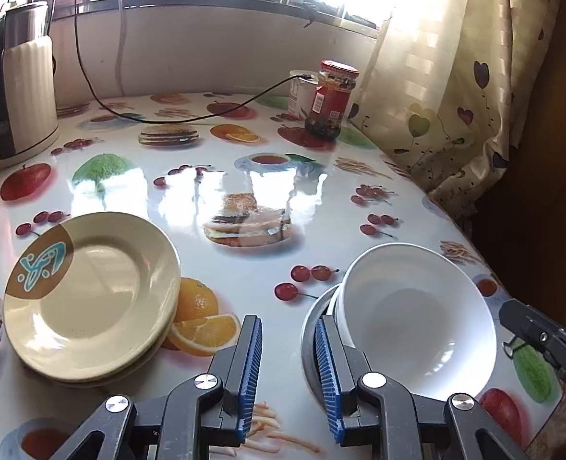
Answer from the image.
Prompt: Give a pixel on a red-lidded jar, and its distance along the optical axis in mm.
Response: column 331, row 101, 455 mm

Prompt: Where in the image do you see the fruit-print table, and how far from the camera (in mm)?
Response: column 173, row 197, 309 mm

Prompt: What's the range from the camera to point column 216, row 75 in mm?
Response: I'd say 574 mm.

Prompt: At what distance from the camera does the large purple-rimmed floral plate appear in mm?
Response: This photo doesn't show any large purple-rimmed floral plate.

